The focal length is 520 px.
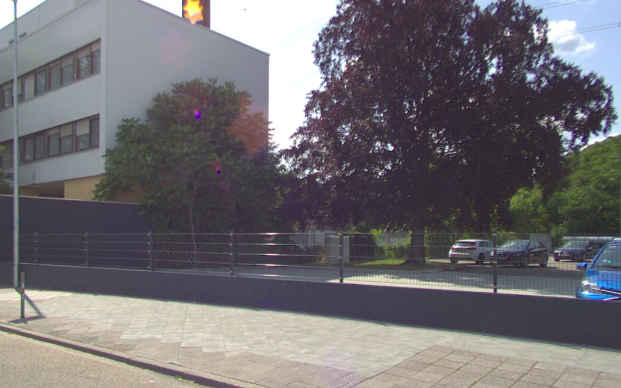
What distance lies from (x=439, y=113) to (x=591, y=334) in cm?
1864

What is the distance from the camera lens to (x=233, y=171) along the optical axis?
21.5 m

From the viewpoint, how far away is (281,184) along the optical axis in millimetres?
27368

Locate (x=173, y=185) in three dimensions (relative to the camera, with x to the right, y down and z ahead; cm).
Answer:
(-672, -41, 2498)

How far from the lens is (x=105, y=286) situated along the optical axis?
12462mm

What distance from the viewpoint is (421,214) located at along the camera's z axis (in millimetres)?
27575

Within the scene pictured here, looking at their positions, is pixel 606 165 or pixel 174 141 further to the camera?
pixel 606 165

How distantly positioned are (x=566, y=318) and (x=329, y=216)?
1991 centimetres

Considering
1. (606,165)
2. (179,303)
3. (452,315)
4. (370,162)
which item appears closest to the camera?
(452,315)

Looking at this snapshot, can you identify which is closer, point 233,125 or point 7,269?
point 7,269

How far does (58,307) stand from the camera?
1036 cm

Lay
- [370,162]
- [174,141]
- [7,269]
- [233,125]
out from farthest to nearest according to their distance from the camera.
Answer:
1. [370,162]
2. [233,125]
3. [174,141]
4. [7,269]

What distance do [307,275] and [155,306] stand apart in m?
11.7

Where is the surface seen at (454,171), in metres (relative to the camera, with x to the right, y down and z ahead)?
(6.30, -0.95, 24.53)

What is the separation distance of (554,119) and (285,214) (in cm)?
1356

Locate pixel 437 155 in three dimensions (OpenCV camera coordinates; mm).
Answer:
(6384, -1899, 28253)

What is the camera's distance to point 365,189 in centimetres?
2494

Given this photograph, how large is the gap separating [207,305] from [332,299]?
2856 mm

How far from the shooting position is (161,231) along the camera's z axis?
67.8 feet

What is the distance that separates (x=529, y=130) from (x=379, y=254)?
1321 cm

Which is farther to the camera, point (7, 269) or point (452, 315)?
point (7, 269)

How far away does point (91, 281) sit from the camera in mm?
12652

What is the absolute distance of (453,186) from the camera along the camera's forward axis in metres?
23.7
